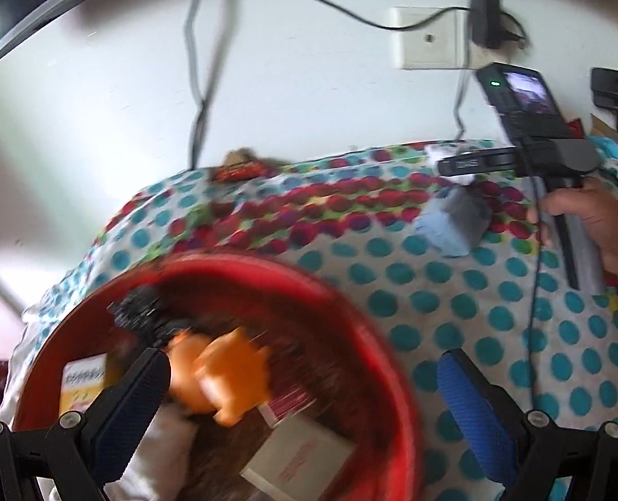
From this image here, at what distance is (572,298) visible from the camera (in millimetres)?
218

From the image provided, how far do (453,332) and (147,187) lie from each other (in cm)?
40.8

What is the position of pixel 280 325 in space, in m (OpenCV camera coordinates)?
(-0.023, 0.060, 0.251)

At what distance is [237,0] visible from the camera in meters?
0.274

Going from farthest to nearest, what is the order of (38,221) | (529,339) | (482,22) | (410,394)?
(38,221), (482,22), (529,339), (410,394)

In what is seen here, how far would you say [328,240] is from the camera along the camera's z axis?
305 mm

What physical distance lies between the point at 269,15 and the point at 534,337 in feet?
1.378

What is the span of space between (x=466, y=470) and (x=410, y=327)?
11.9cm

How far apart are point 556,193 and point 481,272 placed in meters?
0.101

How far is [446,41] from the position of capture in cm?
31.5

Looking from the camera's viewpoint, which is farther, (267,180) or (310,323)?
(267,180)

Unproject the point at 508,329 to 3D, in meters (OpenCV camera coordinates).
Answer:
(0.161, 0.063, 0.214)

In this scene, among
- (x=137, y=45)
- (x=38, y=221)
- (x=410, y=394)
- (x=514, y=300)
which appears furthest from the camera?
(x=38, y=221)

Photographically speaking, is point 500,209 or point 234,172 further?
point 234,172

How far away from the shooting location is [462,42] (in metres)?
0.314

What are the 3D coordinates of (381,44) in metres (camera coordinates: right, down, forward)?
(0.090, -0.256, 0.327)

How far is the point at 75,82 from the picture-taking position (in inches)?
11.65

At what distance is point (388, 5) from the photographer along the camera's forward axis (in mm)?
289

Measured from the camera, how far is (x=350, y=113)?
39.2 cm

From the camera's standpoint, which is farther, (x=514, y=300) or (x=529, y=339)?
(x=514, y=300)

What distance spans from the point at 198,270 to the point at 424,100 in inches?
14.14

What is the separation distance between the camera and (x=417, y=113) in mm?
396

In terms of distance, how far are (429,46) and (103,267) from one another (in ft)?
1.576
